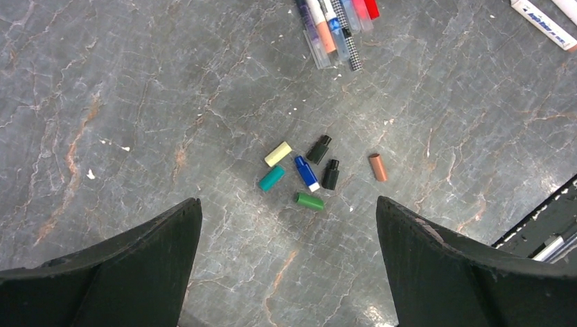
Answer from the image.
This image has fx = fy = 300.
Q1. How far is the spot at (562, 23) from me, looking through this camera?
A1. Roughly 13.3 inches

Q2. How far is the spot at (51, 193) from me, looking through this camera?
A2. Roughly 12.5 inches

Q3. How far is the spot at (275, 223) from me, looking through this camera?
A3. Roughly 13.5 inches

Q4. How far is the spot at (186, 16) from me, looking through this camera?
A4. Roughly 12.0 inches

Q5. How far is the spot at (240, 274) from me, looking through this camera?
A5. Roughly 13.7 inches

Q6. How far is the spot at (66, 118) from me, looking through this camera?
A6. Roughly 12.2 inches

